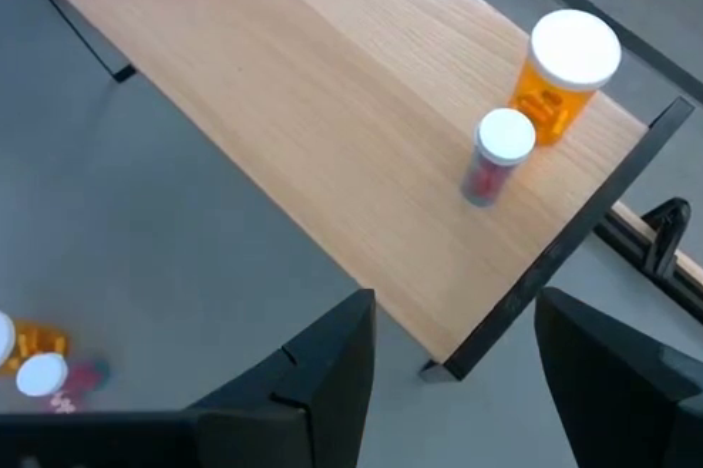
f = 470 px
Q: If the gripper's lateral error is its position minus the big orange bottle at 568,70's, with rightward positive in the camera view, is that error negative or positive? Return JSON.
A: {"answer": "negative"}
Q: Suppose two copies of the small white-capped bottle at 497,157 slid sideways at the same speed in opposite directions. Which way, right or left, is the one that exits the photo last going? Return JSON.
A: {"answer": "left"}
